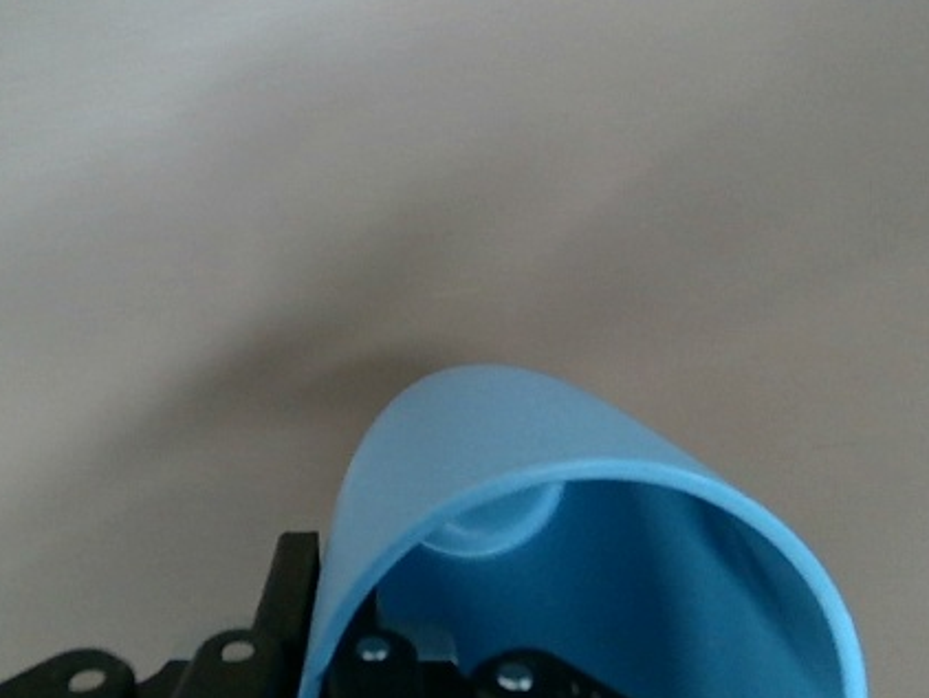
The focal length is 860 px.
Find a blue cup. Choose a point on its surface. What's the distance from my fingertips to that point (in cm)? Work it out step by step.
Where the fingertips would meet: at (325, 583), depth ≈ 16.4 cm
Blue cup: at (511, 516), depth ≈ 23.6 cm
Ahead = object depth − fingertip depth = 23.6 − 16.4 = 7.2 cm
Right of the fingertips ≈ 4.7 cm
Down from the fingertips ≈ 0.9 cm
Total distance = √(ahead² + right² + down²) = √(7.2² + 4.7² + 0.9²) = 8.6 cm
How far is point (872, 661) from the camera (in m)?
0.342
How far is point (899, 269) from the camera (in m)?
0.305
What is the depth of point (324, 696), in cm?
11.5
